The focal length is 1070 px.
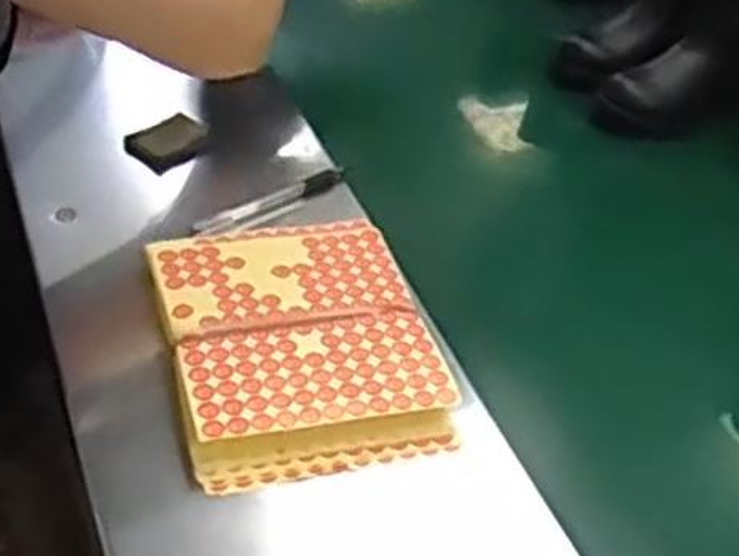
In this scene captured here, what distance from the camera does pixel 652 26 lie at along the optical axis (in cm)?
101.3

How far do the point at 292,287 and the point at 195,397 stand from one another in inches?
4.67

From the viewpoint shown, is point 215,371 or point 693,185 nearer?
point 215,371

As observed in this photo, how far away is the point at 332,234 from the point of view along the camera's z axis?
0.745 metres

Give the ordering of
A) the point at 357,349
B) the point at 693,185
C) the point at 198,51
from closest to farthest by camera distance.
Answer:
the point at 357,349
the point at 198,51
the point at 693,185

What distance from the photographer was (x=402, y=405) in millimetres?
628

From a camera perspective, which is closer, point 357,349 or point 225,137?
point 357,349

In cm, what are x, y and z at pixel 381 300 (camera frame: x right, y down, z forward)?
(0.8, 1.5, 69.2)

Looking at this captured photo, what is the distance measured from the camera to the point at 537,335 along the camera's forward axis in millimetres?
1054

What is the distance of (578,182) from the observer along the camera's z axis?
3.378 ft

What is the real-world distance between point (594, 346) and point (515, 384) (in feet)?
0.289

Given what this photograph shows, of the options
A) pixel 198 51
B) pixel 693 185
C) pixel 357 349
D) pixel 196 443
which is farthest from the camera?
pixel 693 185

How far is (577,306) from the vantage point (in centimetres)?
103.9

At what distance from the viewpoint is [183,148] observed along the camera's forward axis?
84.5 centimetres

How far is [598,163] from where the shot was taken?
1018 mm

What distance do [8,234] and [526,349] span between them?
498 millimetres

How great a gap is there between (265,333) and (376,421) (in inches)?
3.52

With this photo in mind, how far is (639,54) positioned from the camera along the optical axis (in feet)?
3.321

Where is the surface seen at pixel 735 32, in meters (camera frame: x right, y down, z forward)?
(0.327, -0.219, 0.960)

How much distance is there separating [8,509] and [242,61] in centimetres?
62.7

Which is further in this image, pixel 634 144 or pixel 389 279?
pixel 634 144

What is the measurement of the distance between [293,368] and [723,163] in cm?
52.4

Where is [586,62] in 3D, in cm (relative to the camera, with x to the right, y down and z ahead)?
(20.4, -20.2, 100.9)
